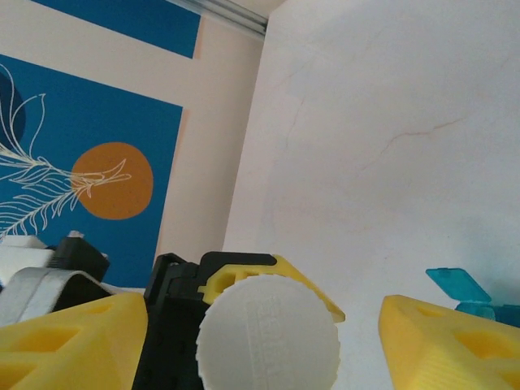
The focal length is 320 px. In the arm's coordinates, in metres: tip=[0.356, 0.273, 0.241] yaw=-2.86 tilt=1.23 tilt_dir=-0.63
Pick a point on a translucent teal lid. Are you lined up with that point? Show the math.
Translucent teal lid: pixel (459, 288)
Going straight down, the gripper lands at: (263, 308)
Error right in the picture ≈ -0.047 m (as if seen from straight overhead; perspective puts the point's pixel right of the landing spot)
Error up in the picture ≈ 0.019 m
Picture right, in the arm's axes = (cos(yaw), sin(yaw)) = (cos(-2.86), sin(-2.86)) = (-0.961, -0.278)
Picture up, in the arm's axes = (-sin(yaw), cos(yaw)) = (0.278, -0.961)
Move = error right · picture right + error up · picture up = -0.047 · (-0.961, -0.278) + 0.019 · (0.278, -0.961) = (0.050, -0.005) m
Goal = tip + move = (0.356, 0.273) + (0.050, -0.005) = (0.406, 0.268) m
Distance to move = √(0.050² + (-0.005)²) = 0.050 m
Lined up (within 0.02 m)? 0.050 ≥ 0.02, so no
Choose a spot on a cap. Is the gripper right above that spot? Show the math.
Cap: pixel (268, 333)
Going straight down, the gripper lands at: (263, 308)
Error right in the picture ≈ 0.003 m
Error up in the picture ≈ -0.007 m
Picture right, in the arm's axes = (cos(yaw), sin(yaw)) = (cos(-2.86), sin(-2.86)) = (-0.961, -0.278)
Picture up, in the arm's axes = (-sin(yaw), cos(yaw)) = (0.278, -0.961)
Move = error right · picture right + error up · picture up = 0.003 · (-0.961, -0.278) + (-0.007) · (0.278, -0.961) = (-0.005, 0.006) m
Goal = tip + move = (0.356, 0.273) + (-0.005, 0.006) = (0.351, 0.279) m
Distance to move = √((-0.005)² + 0.006²) = 0.008 m
Lined up (within 0.02 m)? 0.008 < 0.02, so yes
